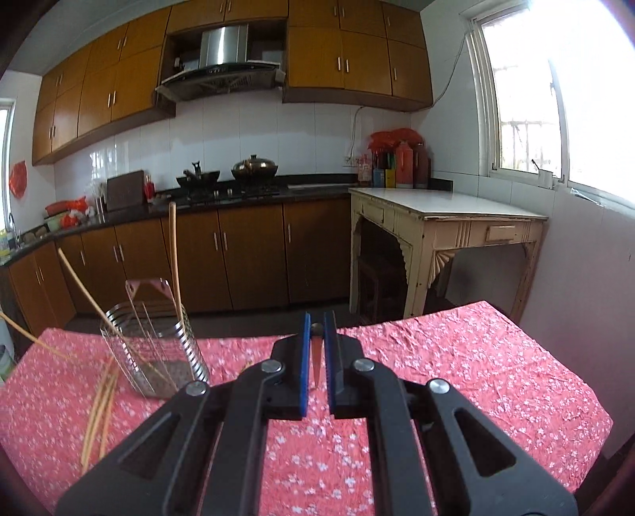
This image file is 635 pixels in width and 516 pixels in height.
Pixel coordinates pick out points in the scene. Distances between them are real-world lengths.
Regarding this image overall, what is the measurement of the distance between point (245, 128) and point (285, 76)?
20.32 inches

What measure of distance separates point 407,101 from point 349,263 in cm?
130.2

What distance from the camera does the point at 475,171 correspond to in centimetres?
122.5

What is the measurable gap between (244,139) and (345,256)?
3.810ft

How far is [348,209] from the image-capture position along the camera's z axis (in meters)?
1.413

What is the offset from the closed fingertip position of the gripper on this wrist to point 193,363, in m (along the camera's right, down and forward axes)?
(-0.170, 0.107, 0.153)

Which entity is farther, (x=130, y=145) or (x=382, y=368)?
(x=130, y=145)

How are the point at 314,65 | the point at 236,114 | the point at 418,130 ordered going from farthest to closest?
the point at 418,130 > the point at 236,114 > the point at 314,65

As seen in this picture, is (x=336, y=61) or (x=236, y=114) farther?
(x=236, y=114)

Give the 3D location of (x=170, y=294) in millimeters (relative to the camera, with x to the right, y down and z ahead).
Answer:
(-202, 49, 291)

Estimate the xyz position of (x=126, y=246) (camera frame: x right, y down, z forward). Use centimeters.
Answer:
(-120.6, -8.1, 120.4)

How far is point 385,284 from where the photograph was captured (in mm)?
1119

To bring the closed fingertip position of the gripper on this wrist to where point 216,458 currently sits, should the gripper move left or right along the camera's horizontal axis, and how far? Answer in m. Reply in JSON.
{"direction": "left", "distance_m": 0.025}

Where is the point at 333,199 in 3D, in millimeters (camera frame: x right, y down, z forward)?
(93, -340, 1374)

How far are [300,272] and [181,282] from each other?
77.1cm

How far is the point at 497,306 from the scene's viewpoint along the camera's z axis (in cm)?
113.7

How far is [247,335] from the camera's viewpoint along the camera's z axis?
1344 millimetres

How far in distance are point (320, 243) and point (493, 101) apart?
1.480 meters

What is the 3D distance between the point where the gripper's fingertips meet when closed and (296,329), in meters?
1.331

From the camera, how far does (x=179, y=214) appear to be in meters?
1.227

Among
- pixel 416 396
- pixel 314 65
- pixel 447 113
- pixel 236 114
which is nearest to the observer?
pixel 416 396

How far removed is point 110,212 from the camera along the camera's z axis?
1.455 metres

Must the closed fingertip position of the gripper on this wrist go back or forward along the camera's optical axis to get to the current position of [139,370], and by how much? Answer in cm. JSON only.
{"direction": "forward", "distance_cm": 12.7}

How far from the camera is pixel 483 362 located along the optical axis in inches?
12.95

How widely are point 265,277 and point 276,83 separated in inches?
54.60

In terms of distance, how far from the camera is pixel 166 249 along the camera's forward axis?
1.276m

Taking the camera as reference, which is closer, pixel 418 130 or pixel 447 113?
pixel 447 113
